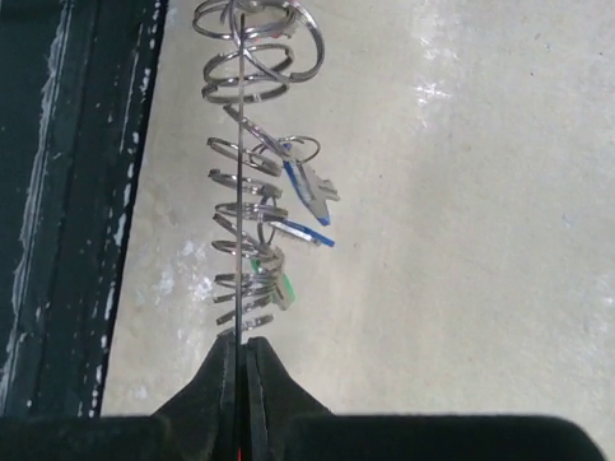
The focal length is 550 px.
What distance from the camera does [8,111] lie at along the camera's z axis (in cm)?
33.6

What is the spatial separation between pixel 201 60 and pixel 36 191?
133mm

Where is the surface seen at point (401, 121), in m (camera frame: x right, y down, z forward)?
(0.050, -0.060, 0.310)

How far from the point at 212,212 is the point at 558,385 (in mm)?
208

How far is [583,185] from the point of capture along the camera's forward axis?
297 mm

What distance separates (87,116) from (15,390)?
180mm

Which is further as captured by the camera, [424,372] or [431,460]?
[424,372]

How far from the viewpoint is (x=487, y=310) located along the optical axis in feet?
0.99

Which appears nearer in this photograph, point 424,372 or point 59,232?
point 424,372

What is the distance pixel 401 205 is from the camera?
309 mm

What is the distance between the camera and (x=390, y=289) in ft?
1.01

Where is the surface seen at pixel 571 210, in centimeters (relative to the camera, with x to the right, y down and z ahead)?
(13.4, -1.0, 29.7)

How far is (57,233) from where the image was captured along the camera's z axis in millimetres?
334

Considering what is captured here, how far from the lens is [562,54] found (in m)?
0.30

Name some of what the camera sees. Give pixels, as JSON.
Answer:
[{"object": "green key", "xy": [274, 285]}, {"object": "blue key", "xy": [308, 194]}]

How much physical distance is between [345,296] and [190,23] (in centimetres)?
18.7

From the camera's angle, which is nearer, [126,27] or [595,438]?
[595,438]

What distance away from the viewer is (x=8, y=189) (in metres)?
0.34
